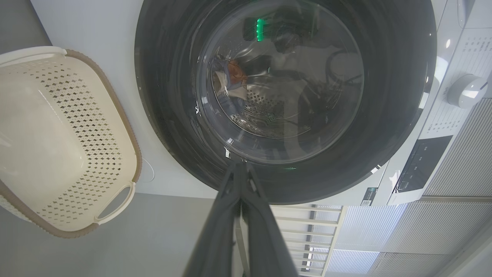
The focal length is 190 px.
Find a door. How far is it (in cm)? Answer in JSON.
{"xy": [161, 126], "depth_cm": 34.7}
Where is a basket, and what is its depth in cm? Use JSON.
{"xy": [111, 122], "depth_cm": 39.8}
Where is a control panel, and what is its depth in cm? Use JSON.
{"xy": [423, 161], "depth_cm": 35.9}
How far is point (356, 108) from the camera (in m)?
0.313
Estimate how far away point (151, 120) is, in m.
0.345
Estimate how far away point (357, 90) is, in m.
0.310
